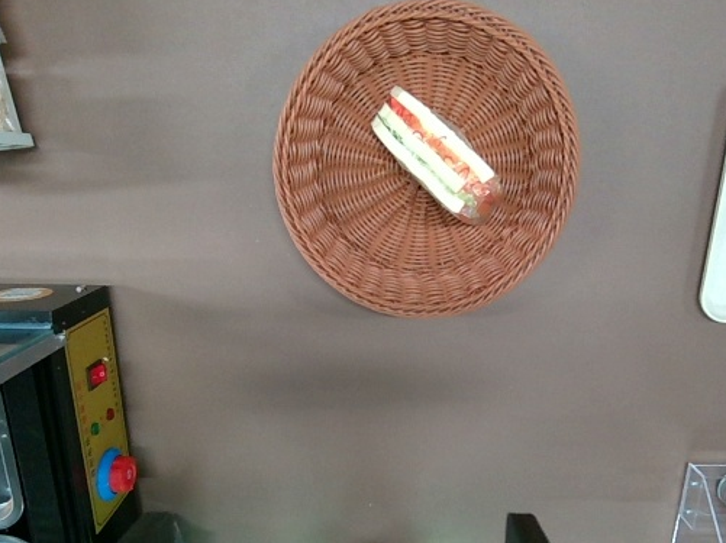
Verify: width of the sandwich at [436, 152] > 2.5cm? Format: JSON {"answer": true}
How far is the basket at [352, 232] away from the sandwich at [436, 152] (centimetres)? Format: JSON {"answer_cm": 14.1}
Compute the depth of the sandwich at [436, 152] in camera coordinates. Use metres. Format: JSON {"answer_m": 0.491}
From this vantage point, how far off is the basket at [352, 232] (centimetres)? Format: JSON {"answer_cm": 59.7}
